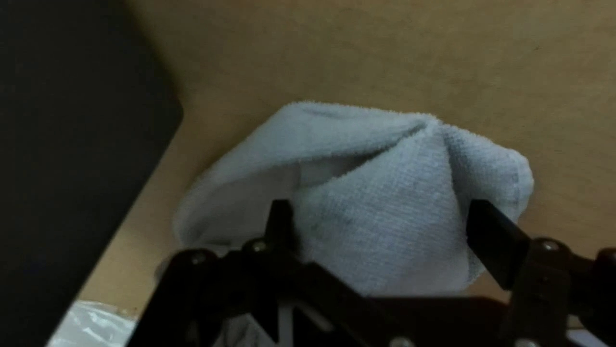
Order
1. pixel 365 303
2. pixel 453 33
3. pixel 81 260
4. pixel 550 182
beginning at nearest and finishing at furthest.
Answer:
pixel 365 303
pixel 81 260
pixel 453 33
pixel 550 182

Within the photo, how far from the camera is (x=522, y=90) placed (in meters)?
0.138

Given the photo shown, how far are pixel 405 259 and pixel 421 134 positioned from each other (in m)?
0.052

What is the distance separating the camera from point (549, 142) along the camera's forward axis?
15.2 centimetres

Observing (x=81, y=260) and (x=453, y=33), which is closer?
(x=81, y=260)

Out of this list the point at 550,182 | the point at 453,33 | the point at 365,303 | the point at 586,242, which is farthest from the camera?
the point at 586,242

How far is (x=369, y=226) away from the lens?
14.2 centimetres

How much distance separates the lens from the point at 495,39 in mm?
127

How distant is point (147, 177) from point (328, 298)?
3.49 inches

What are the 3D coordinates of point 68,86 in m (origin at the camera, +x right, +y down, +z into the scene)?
(-0.071, -0.026, 0.104)

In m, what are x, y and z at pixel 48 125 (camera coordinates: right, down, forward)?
(-0.072, -0.013, 0.097)

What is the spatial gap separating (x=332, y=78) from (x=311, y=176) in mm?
46

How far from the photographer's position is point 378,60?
138mm

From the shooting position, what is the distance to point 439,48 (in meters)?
0.132

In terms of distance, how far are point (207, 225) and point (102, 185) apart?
79 mm

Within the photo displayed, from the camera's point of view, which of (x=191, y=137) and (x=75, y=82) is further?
(x=191, y=137)

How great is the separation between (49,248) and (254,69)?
95 mm

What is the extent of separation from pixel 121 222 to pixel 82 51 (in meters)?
0.056

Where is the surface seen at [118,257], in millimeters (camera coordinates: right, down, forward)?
(-142, 61, 261)

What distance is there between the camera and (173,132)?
15.5cm

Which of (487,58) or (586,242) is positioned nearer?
(487,58)

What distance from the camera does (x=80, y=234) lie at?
10.4 cm

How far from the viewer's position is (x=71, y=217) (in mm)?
102
